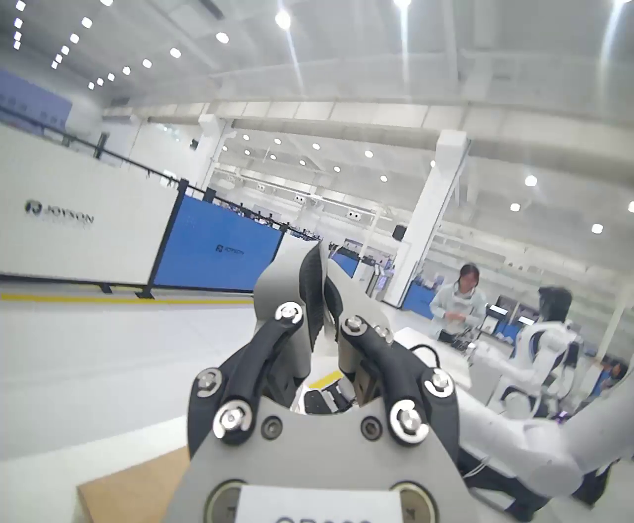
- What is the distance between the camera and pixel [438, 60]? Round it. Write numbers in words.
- Three hundred ninety-six centimetres.
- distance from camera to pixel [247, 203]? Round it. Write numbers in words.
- Seven hundred thirty-five centimetres.
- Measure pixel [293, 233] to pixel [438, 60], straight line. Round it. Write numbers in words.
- Four hundred four centimetres.
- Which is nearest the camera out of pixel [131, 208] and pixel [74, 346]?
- Pixel [74, 346].
